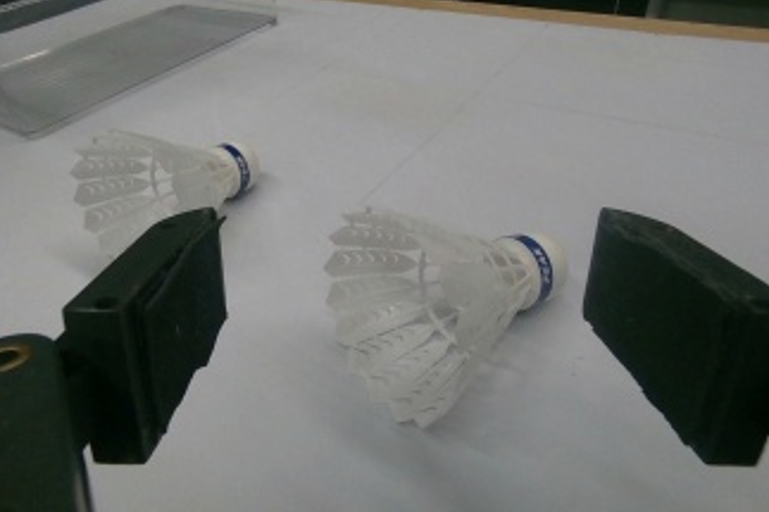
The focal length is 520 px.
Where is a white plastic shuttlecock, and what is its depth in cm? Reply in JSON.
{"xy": [148, 179], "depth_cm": 22.7}
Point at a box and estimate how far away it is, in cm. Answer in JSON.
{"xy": [29, 41], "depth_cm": 30.8}
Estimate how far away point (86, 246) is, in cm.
23.7
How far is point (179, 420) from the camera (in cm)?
16.2
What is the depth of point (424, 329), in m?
0.184
